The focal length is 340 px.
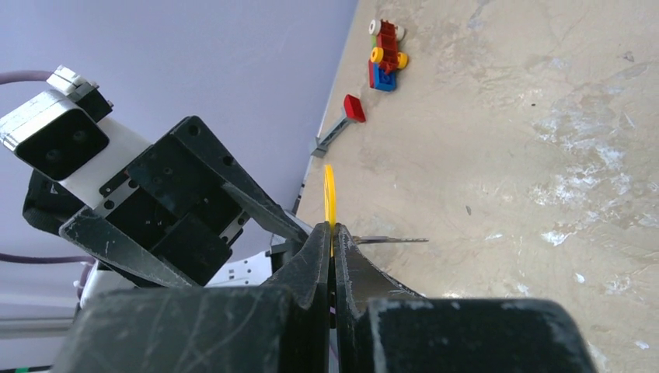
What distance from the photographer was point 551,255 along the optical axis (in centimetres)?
37.4

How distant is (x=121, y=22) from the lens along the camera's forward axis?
23.48 inches

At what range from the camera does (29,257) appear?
630 mm

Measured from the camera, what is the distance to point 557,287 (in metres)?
0.36

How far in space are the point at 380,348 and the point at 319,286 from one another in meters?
0.05

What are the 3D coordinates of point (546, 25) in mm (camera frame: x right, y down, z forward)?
(269, -212, 426)

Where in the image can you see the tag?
(329, 190)

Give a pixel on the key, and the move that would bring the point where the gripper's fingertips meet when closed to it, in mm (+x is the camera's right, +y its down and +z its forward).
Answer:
(386, 240), offset (87, 57, 420)

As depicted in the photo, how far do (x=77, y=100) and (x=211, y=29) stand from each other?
0.56 m

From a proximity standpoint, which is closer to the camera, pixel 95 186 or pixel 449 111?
pixel 95 186

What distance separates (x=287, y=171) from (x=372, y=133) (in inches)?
10.94

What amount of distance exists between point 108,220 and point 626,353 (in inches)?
17.68

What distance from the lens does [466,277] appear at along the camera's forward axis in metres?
0.45

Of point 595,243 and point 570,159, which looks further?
point 570,159

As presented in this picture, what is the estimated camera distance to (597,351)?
0.33 meters

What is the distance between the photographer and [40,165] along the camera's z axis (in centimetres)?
19.5

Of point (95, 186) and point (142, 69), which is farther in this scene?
point (142, 69)

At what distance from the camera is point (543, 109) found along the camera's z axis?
409mm

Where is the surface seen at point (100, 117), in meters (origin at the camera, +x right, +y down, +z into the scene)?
(-0.151, -0.047, 0.214)
